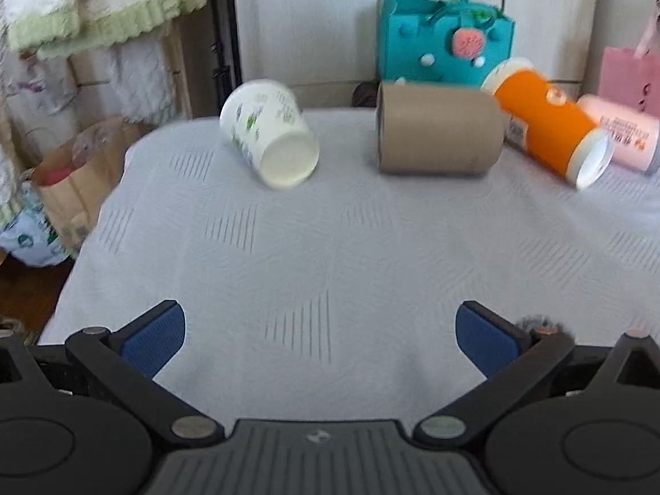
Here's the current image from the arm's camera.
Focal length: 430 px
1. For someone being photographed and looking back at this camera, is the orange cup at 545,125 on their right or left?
left
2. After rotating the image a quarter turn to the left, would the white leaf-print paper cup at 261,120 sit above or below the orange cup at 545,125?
below
